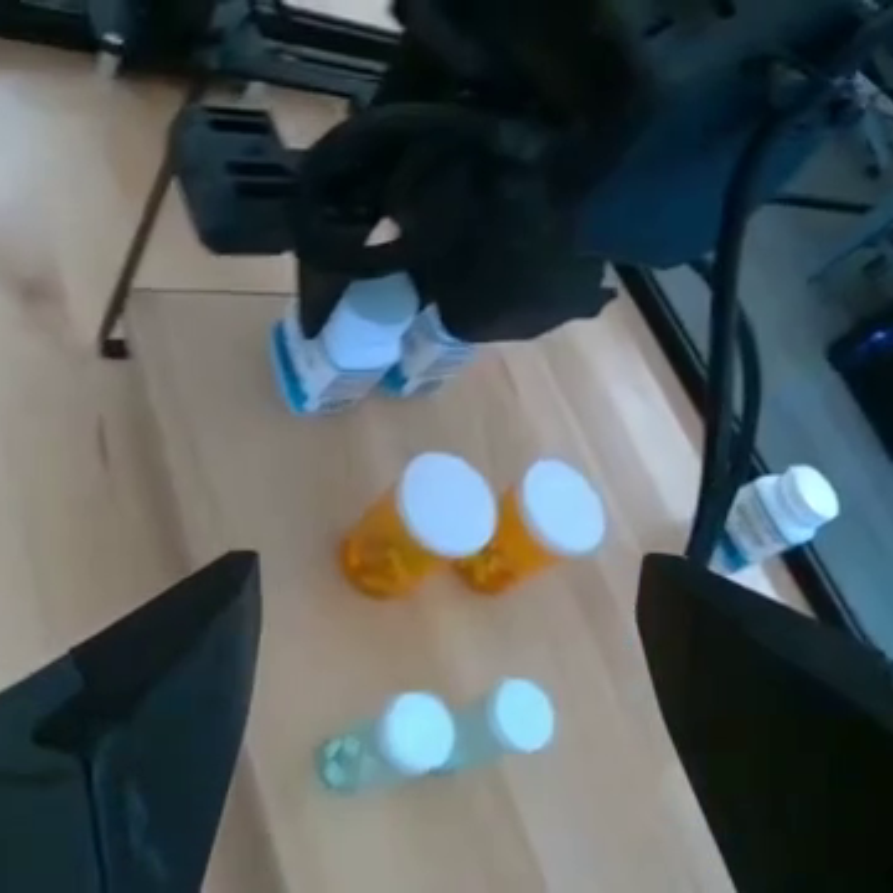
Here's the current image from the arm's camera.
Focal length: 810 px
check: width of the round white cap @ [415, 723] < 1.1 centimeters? no
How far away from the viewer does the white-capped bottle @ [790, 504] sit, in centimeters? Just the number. 52.7
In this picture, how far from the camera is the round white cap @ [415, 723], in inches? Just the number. 10.7
